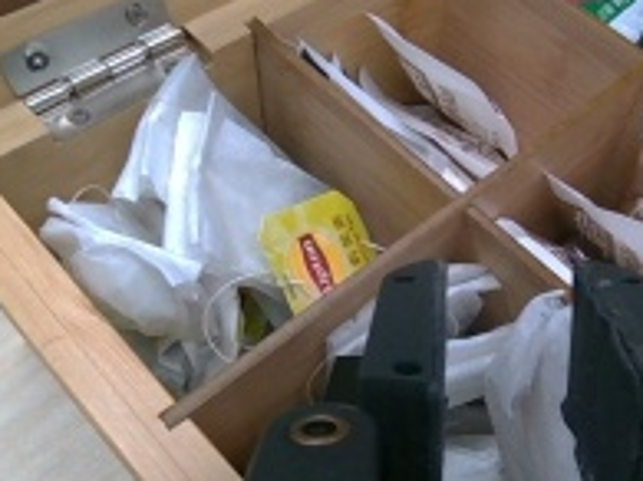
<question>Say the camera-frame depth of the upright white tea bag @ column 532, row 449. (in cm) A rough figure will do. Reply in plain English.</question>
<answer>The upright white tea bag @ column 532, row 449 has a depth from the camera of 11 cm.</answer>
